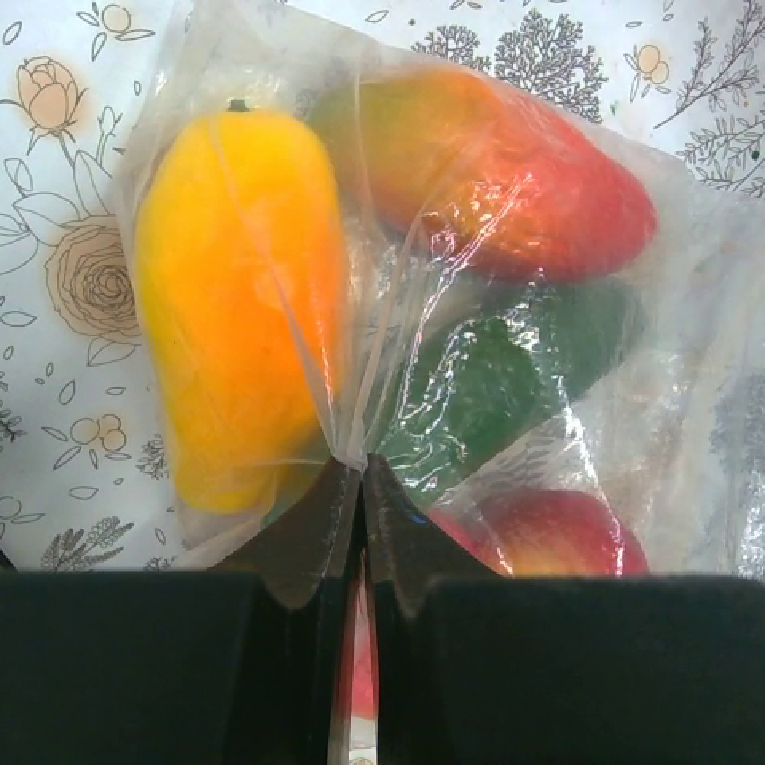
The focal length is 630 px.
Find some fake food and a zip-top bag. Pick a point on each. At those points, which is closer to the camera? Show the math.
Fake food: at (239, 303), depth ≈ 16.2 cm
Zip-top bag: at (762, 399), depth ≈ 30.5 cm
Compare the depths: 16.2 < 30.5
Answer: fake food
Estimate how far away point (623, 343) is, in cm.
26.2
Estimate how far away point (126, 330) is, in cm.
20.6
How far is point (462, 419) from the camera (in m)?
0.223
